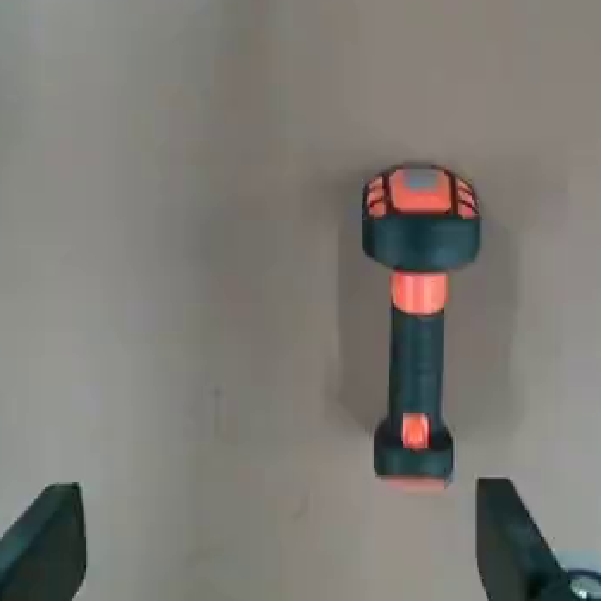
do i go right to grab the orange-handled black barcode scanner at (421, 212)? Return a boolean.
True
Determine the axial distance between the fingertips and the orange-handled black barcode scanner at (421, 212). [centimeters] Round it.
22
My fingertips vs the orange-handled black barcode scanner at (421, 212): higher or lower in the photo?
Lower
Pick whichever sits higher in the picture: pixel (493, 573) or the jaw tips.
The jaw tips
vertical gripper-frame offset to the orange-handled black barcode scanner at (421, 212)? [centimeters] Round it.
up 5
